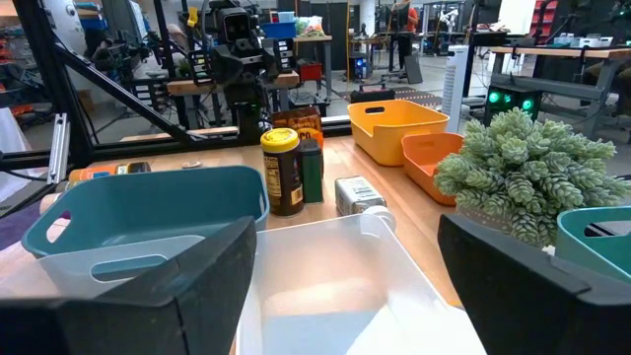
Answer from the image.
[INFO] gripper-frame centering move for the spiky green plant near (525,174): right by 17.6cm, then down by 3.9cm
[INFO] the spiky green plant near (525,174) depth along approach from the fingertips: 17.1cm
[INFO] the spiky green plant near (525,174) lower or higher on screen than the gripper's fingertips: higher
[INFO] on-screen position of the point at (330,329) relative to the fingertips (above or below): below
